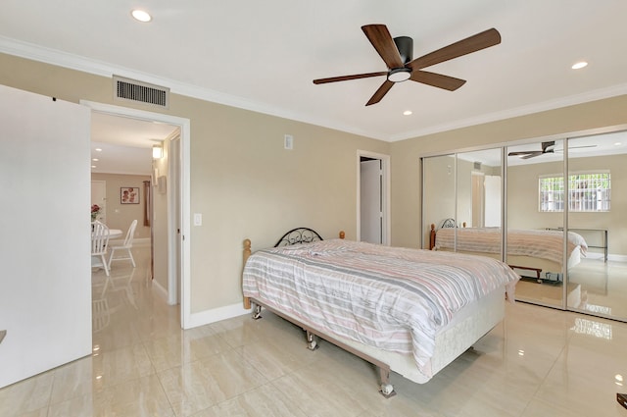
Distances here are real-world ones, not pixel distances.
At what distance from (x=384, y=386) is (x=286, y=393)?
27.6 inches

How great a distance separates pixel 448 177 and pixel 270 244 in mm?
3110

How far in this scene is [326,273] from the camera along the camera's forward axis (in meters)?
2.46

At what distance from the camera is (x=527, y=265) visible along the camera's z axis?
4.00 metres

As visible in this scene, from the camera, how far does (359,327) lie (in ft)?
6.97

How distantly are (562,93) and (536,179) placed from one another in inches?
43.2

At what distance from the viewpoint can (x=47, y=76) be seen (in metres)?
2.45

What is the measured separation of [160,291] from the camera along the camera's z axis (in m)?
4.38

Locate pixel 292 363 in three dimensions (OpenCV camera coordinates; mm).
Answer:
(-181, 1328, 2451)

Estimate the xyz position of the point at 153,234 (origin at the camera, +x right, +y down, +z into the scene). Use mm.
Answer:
(-2807, 464, 5008)

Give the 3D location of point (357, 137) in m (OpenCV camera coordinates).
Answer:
(0.75, -1.22, 4.93)

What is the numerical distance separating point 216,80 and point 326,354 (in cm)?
296

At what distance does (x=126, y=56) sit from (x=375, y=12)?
217 cm

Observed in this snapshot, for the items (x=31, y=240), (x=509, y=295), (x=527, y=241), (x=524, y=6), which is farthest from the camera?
(x=527, y=241)

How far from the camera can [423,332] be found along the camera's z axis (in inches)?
69.1

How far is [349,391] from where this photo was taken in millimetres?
2072

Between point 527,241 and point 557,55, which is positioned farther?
point 527,241

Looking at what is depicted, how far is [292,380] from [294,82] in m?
2.82

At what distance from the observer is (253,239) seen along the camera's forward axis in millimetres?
3686

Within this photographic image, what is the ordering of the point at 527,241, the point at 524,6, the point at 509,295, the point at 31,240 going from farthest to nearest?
the point at 527,241 → the point at 509,295 → the point at 31,240 → the point at 524,6

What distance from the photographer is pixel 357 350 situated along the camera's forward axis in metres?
2.21

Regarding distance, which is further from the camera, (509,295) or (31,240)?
(509,295)

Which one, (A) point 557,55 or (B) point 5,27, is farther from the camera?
(A) point 557,55
